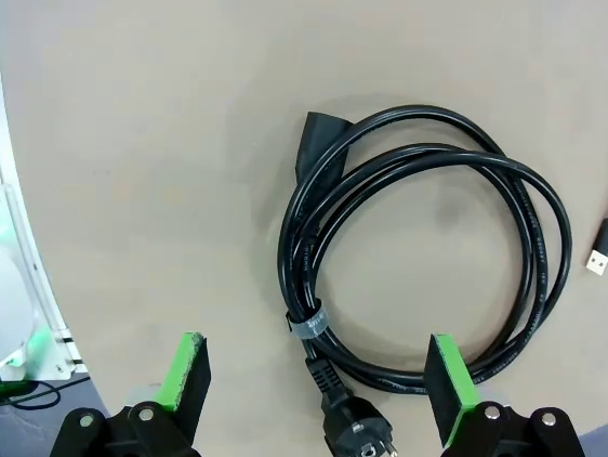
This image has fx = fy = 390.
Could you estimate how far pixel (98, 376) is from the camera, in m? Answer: It's roughly 0.228 m from the lens.
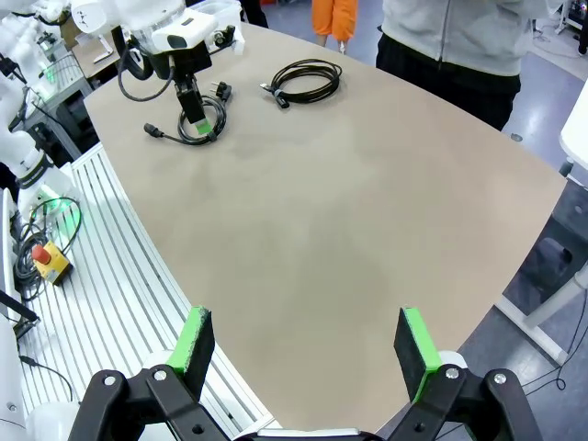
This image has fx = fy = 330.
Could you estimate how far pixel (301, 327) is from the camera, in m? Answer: It's roughly 0.395 m from the lens.
